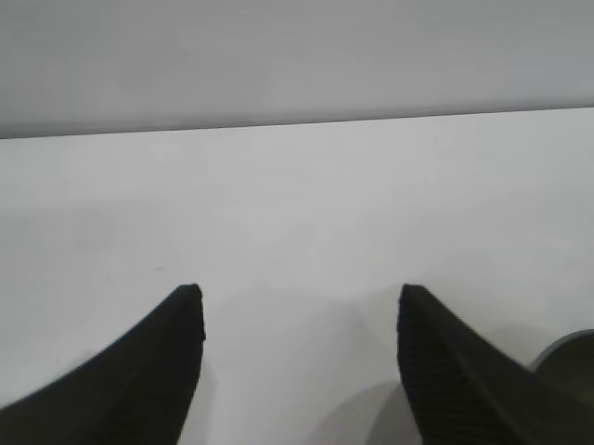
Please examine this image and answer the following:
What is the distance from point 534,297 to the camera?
0.382 metres

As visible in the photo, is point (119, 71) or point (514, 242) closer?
point (119, 71)

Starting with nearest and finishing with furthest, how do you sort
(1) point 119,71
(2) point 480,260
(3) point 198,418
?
(3) point 198,418
(1) point 119,71
(2) point 480,260

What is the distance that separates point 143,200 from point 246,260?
74mm

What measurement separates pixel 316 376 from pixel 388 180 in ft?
0.603

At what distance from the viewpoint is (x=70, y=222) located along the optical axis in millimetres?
267

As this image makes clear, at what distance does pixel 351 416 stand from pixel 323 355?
3.7 centimetres

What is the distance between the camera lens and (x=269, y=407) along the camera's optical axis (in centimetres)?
25.9

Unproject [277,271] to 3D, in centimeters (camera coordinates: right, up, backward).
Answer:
(-1.7, -3.9, -30.8)

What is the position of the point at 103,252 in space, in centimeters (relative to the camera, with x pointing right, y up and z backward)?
(-11.2, -2.4, -26.6)

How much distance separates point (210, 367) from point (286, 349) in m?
0.047

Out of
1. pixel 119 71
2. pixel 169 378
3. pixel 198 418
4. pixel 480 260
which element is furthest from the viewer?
pixel 480 260

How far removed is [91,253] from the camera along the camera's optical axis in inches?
10.35

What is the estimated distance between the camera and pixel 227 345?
0.268 m

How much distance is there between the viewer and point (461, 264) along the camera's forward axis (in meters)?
0.373

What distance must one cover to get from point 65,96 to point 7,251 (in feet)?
0.392

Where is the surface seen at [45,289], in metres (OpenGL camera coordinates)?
(-0.131, -0.040, -0.243)

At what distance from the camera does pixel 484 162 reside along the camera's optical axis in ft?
1.506

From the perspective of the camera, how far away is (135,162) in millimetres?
307

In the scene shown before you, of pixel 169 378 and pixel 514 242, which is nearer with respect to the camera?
pixel 169 378

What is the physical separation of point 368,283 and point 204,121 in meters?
0.181

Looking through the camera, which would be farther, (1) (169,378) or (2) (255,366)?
(2) (255,366)

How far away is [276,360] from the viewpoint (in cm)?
27.5
